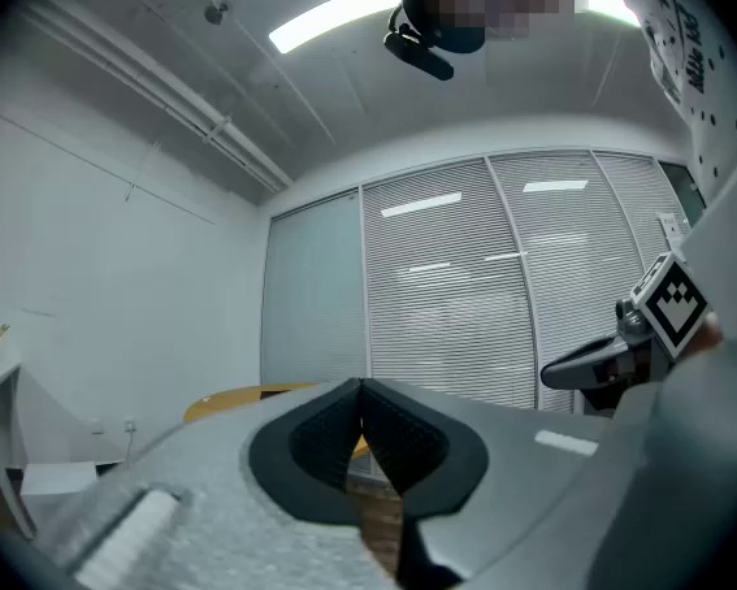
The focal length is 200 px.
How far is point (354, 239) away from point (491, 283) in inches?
43.65

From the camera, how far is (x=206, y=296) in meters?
1.463

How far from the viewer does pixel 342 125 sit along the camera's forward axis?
200.2 centimetres

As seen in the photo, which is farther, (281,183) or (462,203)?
(281,183)

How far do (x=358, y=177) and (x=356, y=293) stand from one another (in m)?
1.148

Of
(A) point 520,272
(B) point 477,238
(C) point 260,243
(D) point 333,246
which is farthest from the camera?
(C) point 260,243

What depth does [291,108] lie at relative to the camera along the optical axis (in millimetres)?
1731

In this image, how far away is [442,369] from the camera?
3.994ft

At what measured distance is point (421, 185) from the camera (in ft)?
4.901

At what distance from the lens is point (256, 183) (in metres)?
2.188

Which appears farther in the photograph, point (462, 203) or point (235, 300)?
point (235, 300)

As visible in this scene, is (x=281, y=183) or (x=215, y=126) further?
(x=281, y=183)

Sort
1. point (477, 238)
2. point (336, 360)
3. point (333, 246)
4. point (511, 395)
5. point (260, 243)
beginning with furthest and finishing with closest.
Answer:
point (260, 243) > point (333, 246) > point (336, 360) > point (477, 238) > point (511, 395)

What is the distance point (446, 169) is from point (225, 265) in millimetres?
2274

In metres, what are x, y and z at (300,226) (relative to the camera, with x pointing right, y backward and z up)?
(-0.684, -1.853, 0.692)

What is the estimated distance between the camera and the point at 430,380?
122.7 cm

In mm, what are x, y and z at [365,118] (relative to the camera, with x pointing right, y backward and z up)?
(-13, -1898, 2161)

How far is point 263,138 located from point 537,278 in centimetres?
319.6

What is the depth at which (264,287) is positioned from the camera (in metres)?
1.861

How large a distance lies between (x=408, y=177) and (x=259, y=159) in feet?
4.905

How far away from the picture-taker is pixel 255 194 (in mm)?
2158

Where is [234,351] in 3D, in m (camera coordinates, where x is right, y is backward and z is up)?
(-1.285, -1.637, -0.561)

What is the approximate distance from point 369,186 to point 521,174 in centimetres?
133.1
